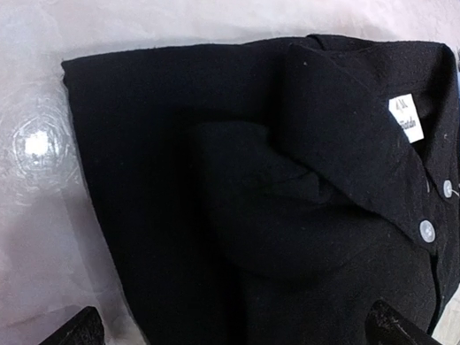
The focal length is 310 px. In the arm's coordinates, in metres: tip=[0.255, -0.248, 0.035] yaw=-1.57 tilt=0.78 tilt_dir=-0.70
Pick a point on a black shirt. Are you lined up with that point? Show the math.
Black shirt: pixel (263, 194)
Going straight down, the gripper lands at: (209, 311)
Gap right in the picture ≈ 0.015 m
Gap up in the picture ≈ 0.044 m
Picture right, in the arm's axes = (cos(yaw), sin(yaw)) = (cos(-1.57), sin(-1.57)) = (0.001, -1.000)
Picture up, in the arm's axes = (-sin(yaw), cos(yaw)) = (1.000, 0.001)
Move = gap right · picture right + gap up · picture up = 0.015 · (0.001, -1.000) + 0.044 · (1.000, 0.001) = (0.044, -0.015) m
New position = tip + move = (0.255, -0.248) + (0.044, -0.015) = (0.299, -0.263) m
Distance to move = √(0.044² + (-0.015)²) = 0.046 m
Lined up (within 0.02 m)? 0.046 ≥ 0.02, so no
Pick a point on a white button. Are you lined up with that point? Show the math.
White button: pixel (426, 227)
Going straight down, the gripper lands at: (209, 311)
Gap right in the picture ≈ 0.122 m
Gap up in the picture ≈ 0.022 m
Picture right, in the arm's axes = (cos(yaw), sin(yaw)) = (cos(-1.57), sin(-1.57)) = (0.001, -1.000)
Picture up, in the arm's axes = (-sin(yaw), cos(yaw)) = (1.000, 0.001)
Move = gap right · picture right + gap up · picture up = 0.122 · (0.001, -1.000) + 0.022 · (1.000, 0.001) = (0.022, -0.122) m
New position = tip + move = (0.255, -0.248) + (0.022, -0.122) = (0.277, -0.370) m
Distance to move = √(0.022² + (-0.122)²) = 0.124 m
Lined up (within 0.02 m)? 0.124 ≥ 0.02, so no
